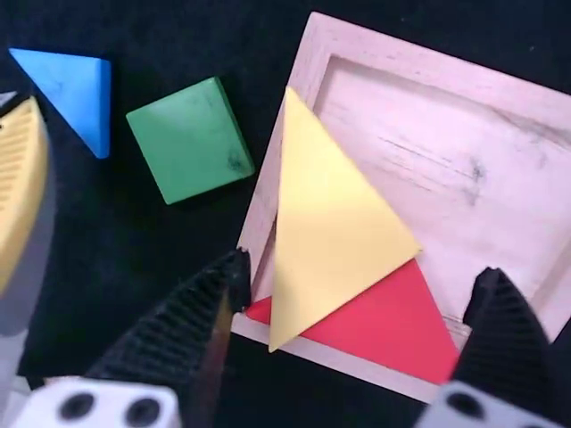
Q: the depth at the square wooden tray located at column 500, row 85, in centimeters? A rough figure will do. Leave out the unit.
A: 13
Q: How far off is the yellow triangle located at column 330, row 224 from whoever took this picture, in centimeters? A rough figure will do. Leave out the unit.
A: 14
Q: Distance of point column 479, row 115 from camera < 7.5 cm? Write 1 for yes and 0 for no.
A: 0
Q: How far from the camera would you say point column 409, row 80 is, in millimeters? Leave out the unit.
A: 131
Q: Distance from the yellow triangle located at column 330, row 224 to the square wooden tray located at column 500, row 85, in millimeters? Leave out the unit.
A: 69
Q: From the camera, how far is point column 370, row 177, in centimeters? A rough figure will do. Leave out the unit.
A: 14
